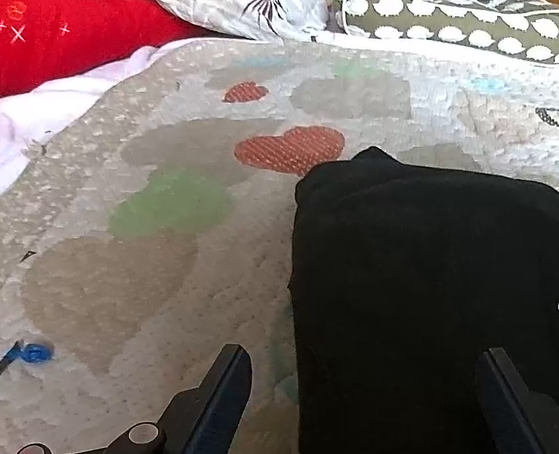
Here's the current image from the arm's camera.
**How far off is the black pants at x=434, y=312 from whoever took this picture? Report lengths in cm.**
Close to 15.0 cm.

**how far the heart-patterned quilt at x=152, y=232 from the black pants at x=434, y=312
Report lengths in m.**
Best guess: 0.194 m.

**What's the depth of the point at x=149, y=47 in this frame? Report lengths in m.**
Roughly 0.639 m.

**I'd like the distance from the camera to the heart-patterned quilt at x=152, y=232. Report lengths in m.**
It's about 0.273 m away.

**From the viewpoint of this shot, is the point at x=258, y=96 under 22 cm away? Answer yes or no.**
No

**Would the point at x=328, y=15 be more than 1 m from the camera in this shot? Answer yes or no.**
No

